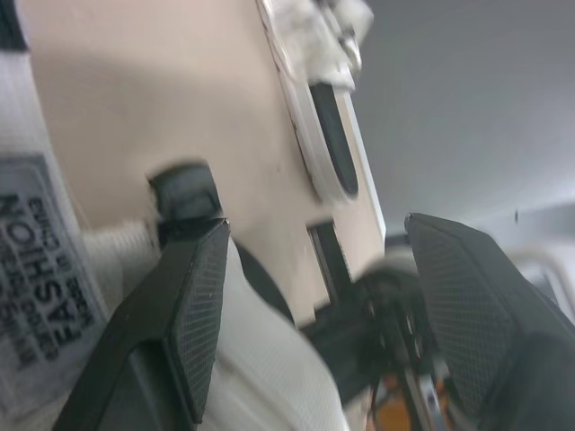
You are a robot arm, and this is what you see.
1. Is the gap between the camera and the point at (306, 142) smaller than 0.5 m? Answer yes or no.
yes
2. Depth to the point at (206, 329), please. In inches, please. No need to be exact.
3
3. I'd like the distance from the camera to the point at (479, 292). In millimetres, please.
66
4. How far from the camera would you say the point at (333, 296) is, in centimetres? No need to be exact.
18
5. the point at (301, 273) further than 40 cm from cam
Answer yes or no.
no
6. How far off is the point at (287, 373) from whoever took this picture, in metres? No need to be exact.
0.10
